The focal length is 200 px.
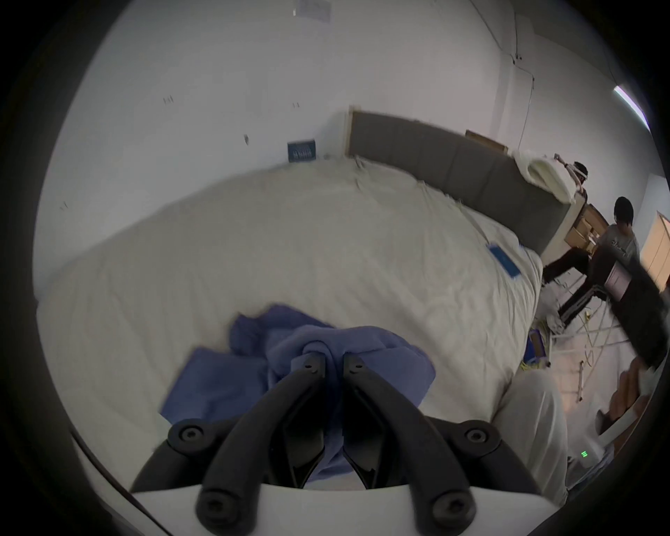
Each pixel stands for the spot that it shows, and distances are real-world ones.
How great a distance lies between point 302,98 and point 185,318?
42.62 inches

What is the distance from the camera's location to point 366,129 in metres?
0.871

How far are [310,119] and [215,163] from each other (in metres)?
0.547

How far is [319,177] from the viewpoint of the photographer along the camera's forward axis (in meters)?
0.760

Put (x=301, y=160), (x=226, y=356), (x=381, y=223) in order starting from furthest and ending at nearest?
(x=301, y=160)
(x=381, y=223)
(x=226, y=356)

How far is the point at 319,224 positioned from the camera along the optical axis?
52.0cm

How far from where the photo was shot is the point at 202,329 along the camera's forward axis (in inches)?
11.15

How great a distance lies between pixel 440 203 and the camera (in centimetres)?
65.5

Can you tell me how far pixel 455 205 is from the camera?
0.649 m

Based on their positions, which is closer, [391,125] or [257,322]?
[257,322]

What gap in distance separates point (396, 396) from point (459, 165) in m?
0.836

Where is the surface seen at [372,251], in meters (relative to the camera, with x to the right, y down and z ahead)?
(0.086, -0.041, 0.461)

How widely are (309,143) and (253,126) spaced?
345 millimetres

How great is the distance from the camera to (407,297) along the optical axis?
0.380m

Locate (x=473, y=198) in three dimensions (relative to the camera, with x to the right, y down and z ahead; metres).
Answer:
(0.529, -0.271, 0.613)

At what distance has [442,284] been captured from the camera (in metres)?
0.410

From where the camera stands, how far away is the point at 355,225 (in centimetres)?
52.6

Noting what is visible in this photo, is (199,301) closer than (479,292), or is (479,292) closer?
(199,301)

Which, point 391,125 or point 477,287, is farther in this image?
point 391,125

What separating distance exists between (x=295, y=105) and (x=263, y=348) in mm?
1080

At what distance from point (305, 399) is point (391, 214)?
59.3 centimetres

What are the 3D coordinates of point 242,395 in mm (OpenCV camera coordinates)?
(-123, 169, 208)

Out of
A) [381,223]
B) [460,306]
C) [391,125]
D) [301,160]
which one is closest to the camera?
[460,306]
